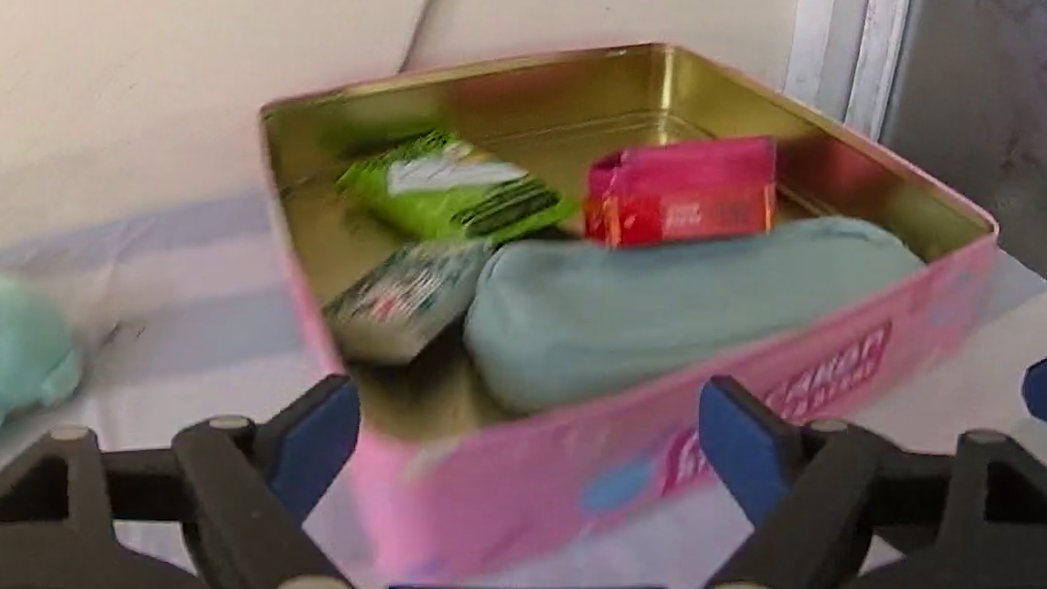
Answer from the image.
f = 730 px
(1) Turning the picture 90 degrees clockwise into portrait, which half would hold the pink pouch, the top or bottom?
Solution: bottom
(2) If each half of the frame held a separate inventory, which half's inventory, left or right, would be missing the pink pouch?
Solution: left
